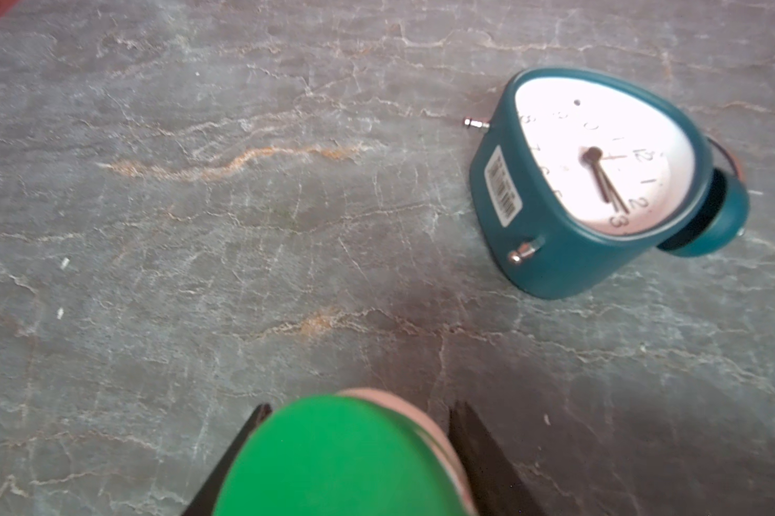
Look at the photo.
- Would pulling the green lid at [327, 438] toward the blue-green clock at [597, 180] mean dragging it to the left in the image?
= no
- If a scanner read the photo column by column starting from the right, which would it reach first: the green lid at [327, 438] or the blue-green clock at [597, 180]?
= the blue-green clock
- If this picture were rotated 90 degrees counterclockwise, which of the blue-green clock at [597, 180] or the green lid at [327, 438] would be further left?
= the blue-green clock
